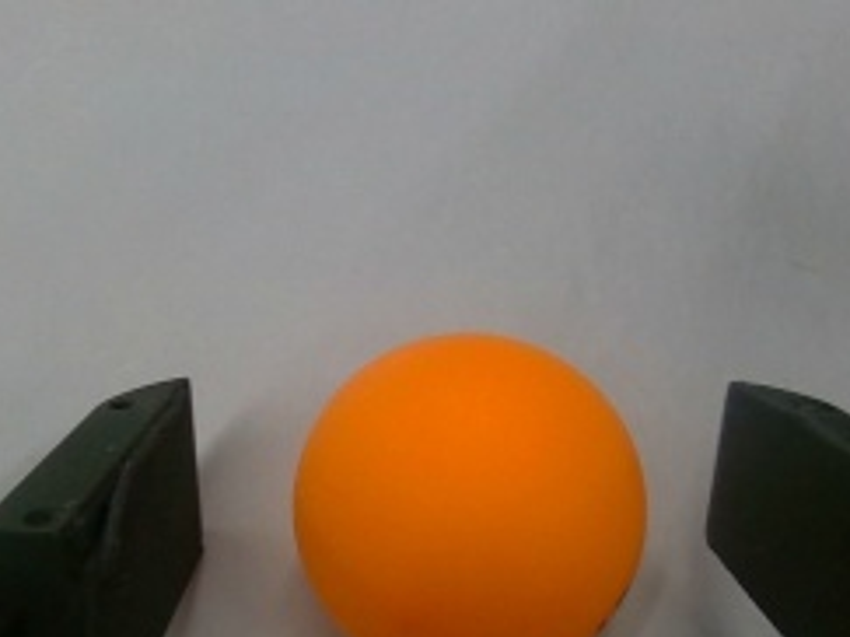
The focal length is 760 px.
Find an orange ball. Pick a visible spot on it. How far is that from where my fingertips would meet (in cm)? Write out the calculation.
Where the fingertips would meet: pixel (445, 433), depth ~ 11.2 cm
Orange ball: pixel (470, 509), depth ~ 7.3 cm
Ahead = object depth - fingertip depth = 7.3 - 11.2 = -3.9 cm
Right of the fingertips ~ -0.1 cm
Down from the fingertips ~ 0.7 cm
Distance = sqrt(ahead**2 + right**2 + down**2) = sqrt((-3.9)**2 + (-0.1)**2 + 0.7**2) = 4.0 cm
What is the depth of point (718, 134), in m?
0.160
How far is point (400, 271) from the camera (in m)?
0.132
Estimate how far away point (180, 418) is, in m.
0.085
